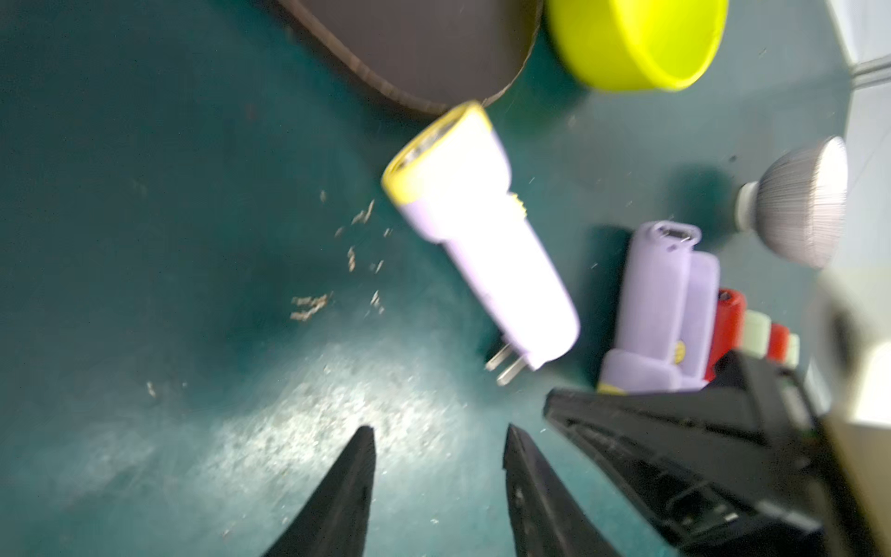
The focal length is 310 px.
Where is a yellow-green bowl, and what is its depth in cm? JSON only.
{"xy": [629, 45], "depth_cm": 14.0}
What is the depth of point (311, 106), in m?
0.120
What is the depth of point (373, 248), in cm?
13.7
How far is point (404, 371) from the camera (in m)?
0.150
